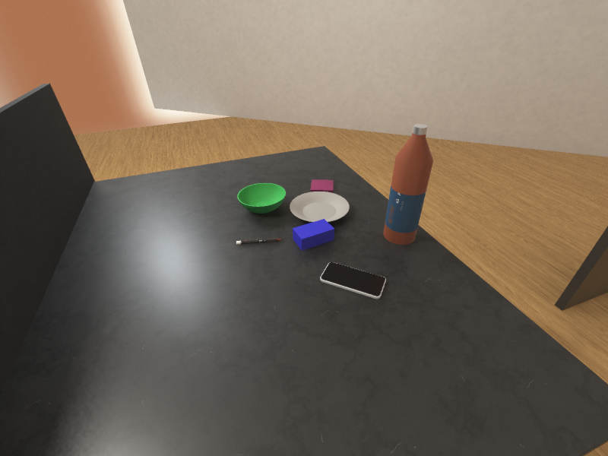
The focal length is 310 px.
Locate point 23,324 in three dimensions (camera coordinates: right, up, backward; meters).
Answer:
(-0.574, -0.197, -0.626)

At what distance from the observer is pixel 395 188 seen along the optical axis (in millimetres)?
769

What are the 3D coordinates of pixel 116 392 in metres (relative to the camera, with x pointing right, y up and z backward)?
(-0.324, -0.284, -0.529)

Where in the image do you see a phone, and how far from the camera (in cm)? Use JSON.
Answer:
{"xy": [353, 280], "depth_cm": 72.6}

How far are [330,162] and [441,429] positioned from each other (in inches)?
40.58

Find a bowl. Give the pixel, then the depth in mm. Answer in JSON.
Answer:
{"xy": [261, 197], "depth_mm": 1053}

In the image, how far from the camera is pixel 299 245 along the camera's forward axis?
84.1cm

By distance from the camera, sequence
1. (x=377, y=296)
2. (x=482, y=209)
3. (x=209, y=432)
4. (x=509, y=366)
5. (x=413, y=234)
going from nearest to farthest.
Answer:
(x=209, y=432) < (x=509, y=366) < (x=377, y=296) < (x=413, y=234) < (x=482, y=209)

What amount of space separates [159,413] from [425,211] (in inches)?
95.41

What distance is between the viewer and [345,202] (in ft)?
3.256

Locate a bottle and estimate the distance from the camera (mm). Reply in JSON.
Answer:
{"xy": [408, 188], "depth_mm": 745}

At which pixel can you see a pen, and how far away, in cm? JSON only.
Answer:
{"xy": [258, 241], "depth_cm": 85.6}

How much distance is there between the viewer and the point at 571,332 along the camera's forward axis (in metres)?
1.575

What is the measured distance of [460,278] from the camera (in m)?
0.734

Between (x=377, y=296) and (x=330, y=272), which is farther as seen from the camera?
(x=330, y=272)

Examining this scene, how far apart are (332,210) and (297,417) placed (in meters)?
0.620

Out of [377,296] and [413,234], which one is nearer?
[377,296]

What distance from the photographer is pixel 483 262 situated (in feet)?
6.622

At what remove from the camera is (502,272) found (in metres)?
1.940

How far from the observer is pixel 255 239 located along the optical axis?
0.859 metres

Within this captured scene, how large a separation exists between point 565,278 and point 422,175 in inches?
71.55
